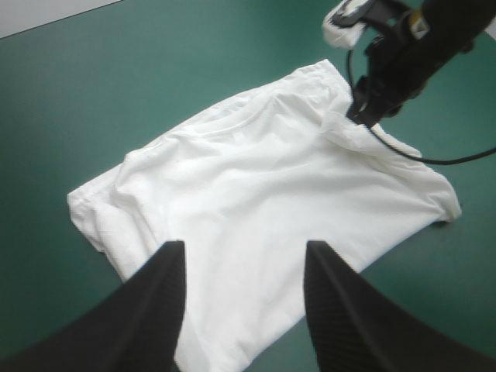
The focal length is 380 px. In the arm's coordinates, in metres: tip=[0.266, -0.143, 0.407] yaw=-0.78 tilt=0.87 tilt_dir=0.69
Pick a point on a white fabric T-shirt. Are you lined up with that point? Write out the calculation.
White fabric T-shirt: at (267, 172)
Spot straight below the gripper: (212, 345)
Gap right in the picture ≈ 0.070 m
Gap up in the picture ≈ 0.210 m
Picture right, in the arm's axes = (cos(yaw), sin(yaw)) = (cos(-0.78), sin(-0.78)) = (0.711, -0.703)
Picture up, in the arm's axes = (-sin(yaw), cos(yaw)) = (0.703, 0.711)
Move = gap right · picture right + gap up · picture up = 0.070 · (0.711, -0.703) + 0.210 · (0.703, 0.711) = (0.197, 0.100) m
New position = tip + move = (0.266, -0.143) + (0.197, 0.100) = (0.463, -0.043) m
Distance to move = √(0.197² + 0.100²) = 0.221 m
Lined up (within 0.02 m)? 0.221 ≥ 0.02, so no
